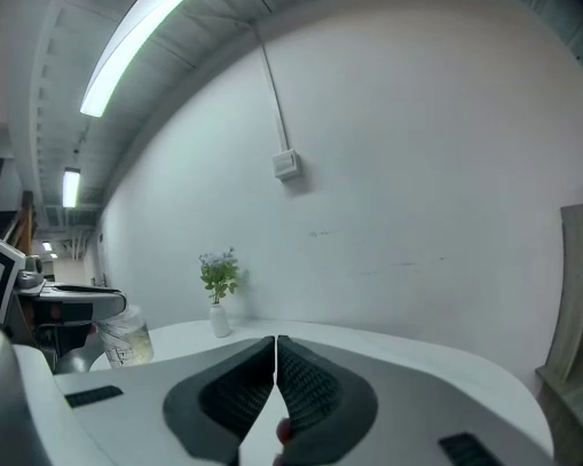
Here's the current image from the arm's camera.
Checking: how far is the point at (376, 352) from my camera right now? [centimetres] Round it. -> Looks like 32 cm.
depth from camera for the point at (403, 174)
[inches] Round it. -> About 18 in from the camera.
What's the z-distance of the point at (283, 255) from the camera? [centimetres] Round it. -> 62 cm from the camera.
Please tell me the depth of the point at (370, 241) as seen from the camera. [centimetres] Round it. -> About 51 cm from the camera.
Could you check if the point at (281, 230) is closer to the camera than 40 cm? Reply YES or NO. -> NO
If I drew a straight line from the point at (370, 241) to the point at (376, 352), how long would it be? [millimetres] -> ~309 mm
